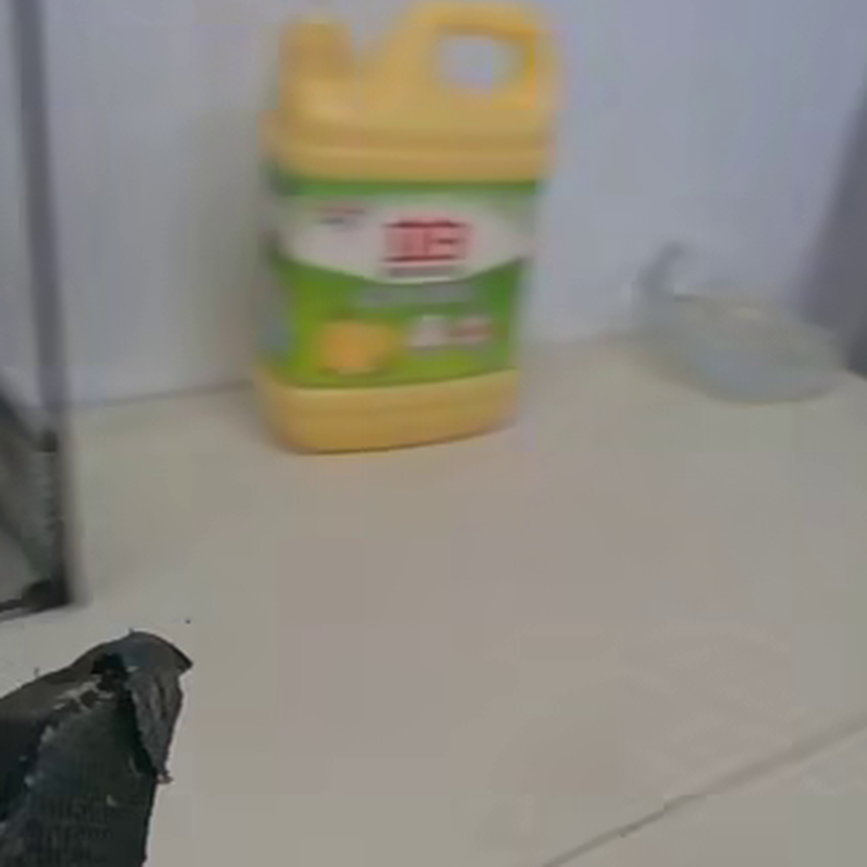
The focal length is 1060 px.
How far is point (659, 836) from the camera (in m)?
0.371
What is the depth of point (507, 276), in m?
0.587
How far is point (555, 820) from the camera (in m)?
0.372
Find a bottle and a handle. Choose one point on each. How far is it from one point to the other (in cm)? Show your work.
Bottle: pixel (405, 167), depth ~ 52.4 cm
Handle: pixel (410, 60), depth ~ 51.1 cm
Offset in the image plane ~ 4.8 cm
Depth offset = 52.4 - 51.1 = 1.3 cm
Total distance = sqrt(offset in the image plane**2 + depth offset**2) = sqrt(4.8**2 + 1.3**2) = 5.0 cm
